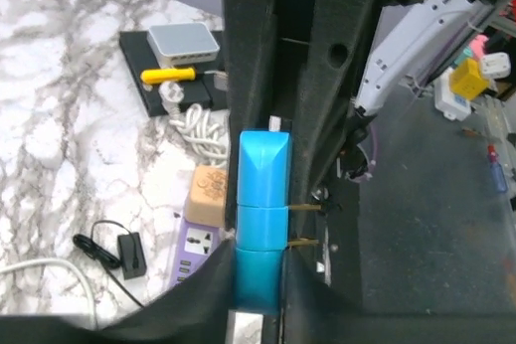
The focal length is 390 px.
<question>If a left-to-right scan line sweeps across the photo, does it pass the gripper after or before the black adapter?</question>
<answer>after</answer>
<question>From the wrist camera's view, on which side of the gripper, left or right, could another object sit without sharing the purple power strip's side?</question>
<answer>right</answer>
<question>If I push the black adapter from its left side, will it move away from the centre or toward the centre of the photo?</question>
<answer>toward the centre</answer>
